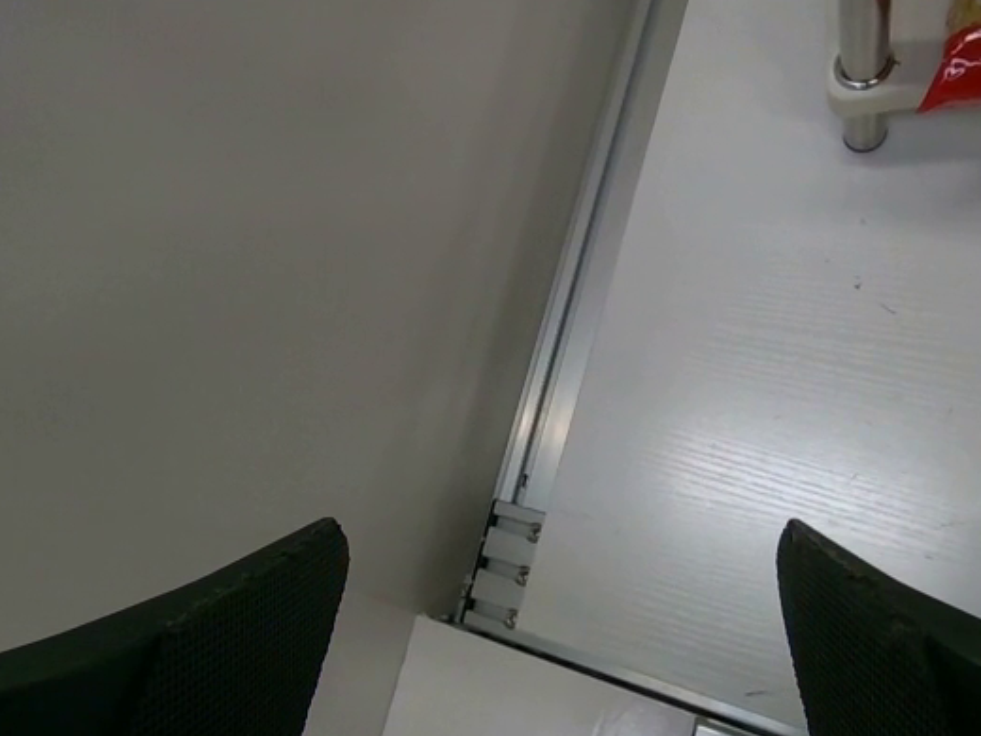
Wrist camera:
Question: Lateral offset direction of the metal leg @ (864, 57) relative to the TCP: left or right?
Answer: I'd say right.

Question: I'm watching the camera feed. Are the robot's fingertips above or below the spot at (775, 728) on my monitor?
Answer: In the shot, the robot's fingertips are above the spot at (775, 728).

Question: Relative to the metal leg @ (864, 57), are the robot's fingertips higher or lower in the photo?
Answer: In the photo, the robot's fingertips appear lower than the metal leg @ (864, 57).

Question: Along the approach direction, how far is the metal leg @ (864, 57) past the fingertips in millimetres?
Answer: It's 305 millimetres.

